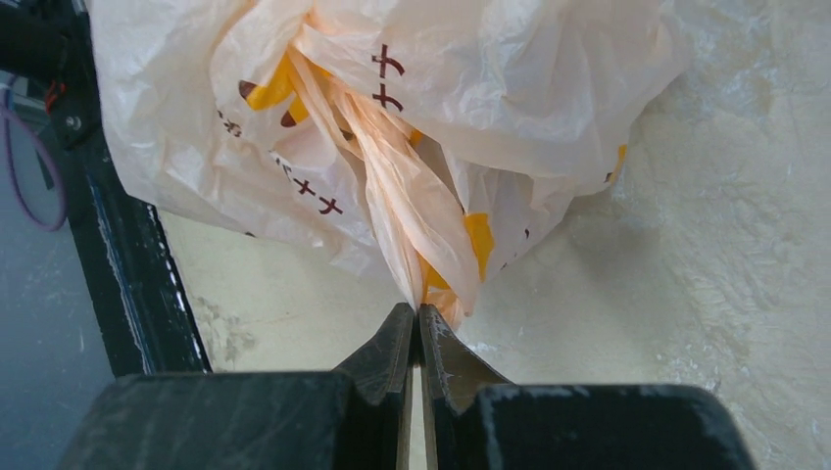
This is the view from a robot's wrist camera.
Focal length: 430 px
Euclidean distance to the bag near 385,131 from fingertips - 0.063 m.
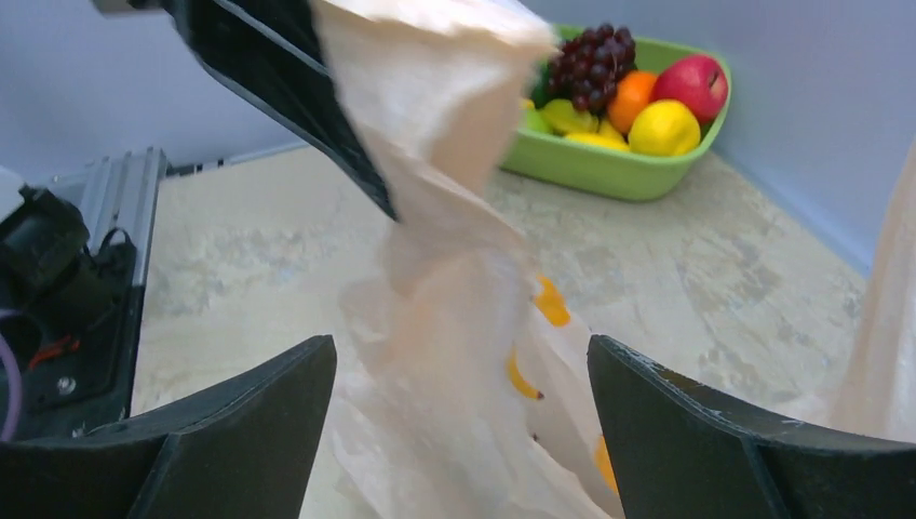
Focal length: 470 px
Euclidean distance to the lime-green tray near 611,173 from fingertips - 0.422 m.
